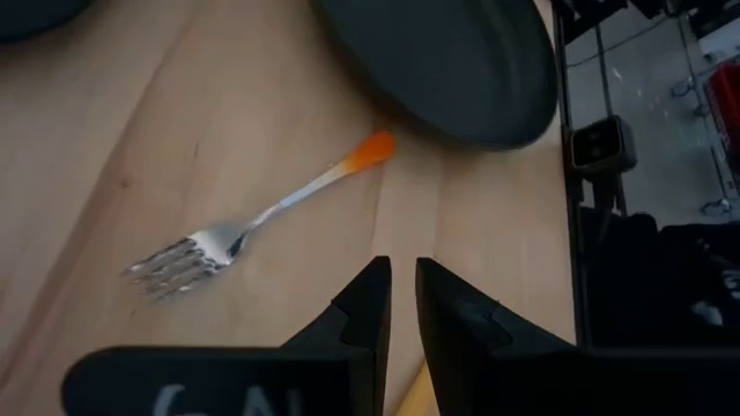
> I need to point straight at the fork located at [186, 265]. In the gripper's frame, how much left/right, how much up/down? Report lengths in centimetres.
Left 9.8cm; down 2.8cm
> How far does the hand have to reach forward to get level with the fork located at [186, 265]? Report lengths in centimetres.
5.9cm
